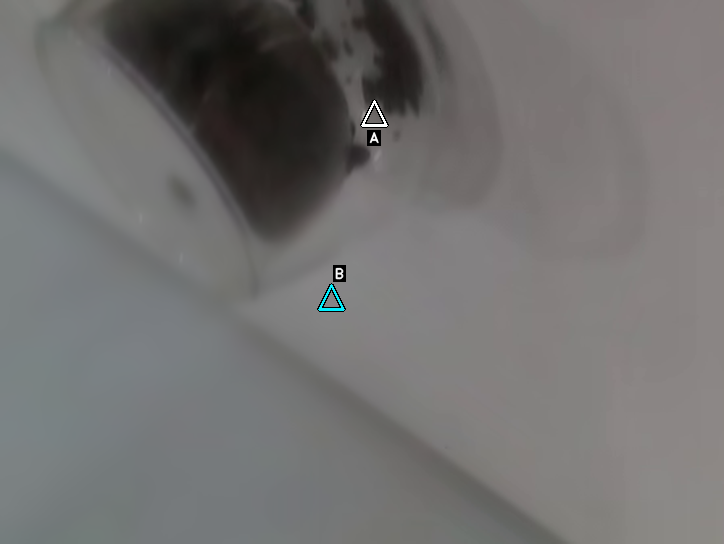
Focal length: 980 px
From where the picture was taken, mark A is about 299mm away.
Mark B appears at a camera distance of 469mm.
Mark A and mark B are 181mm apart.
